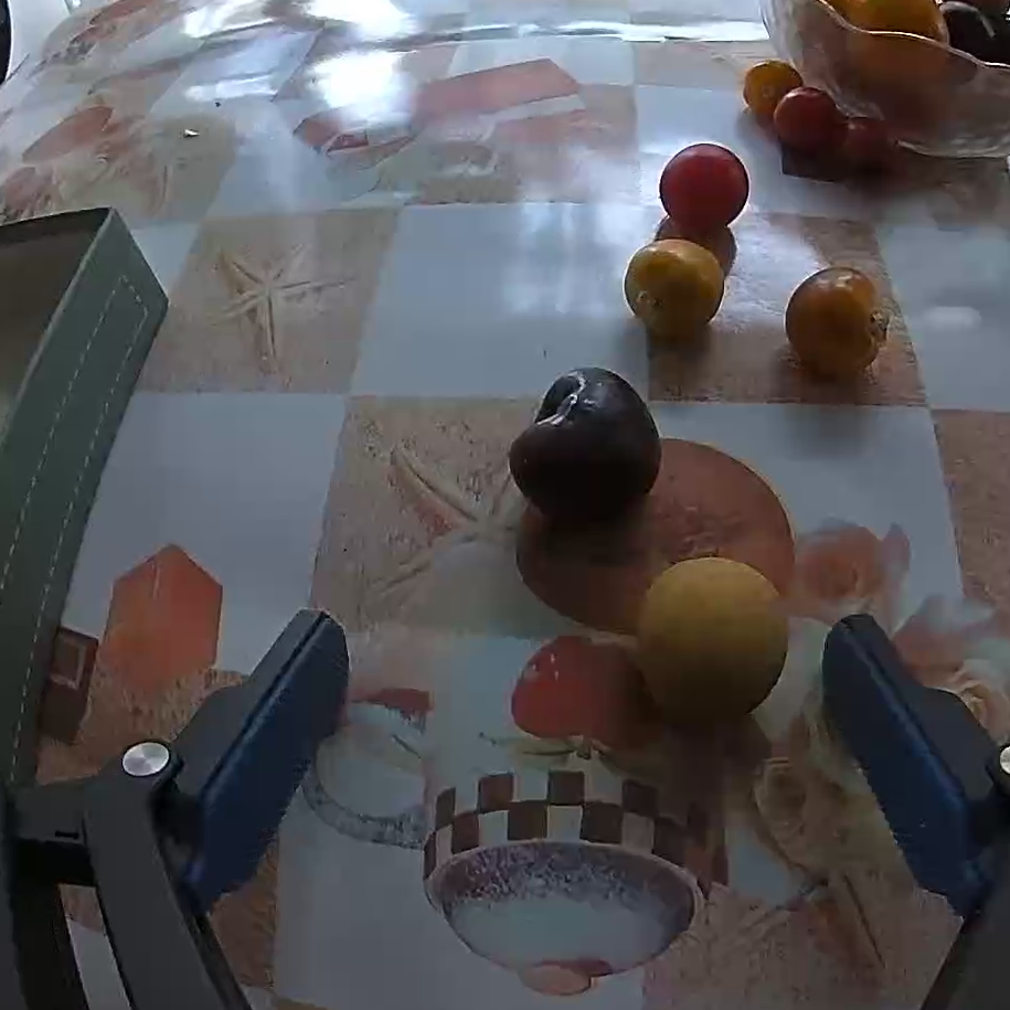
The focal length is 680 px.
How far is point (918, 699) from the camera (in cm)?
8.4
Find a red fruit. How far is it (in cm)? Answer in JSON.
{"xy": [704, 185], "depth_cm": 15.7}
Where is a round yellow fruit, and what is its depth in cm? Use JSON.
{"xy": [715, 636], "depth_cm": 9.9}
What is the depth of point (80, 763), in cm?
10.1
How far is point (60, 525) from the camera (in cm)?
11.7
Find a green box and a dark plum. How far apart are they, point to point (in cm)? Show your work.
Green box: at (103, 343), depth: about 13.1 cm
Dark plum: at (585, 448), depth: about 11.5 cm
Gap across the image: about 11.6 cm
Depth gap = 13.1 - 11.5 = 1.6 cm
Straight-line distance = sqrt(gap across the image^2 + depth gap^2) = sqrt(11.6^2 + 1.6^2) = 11.7 cm
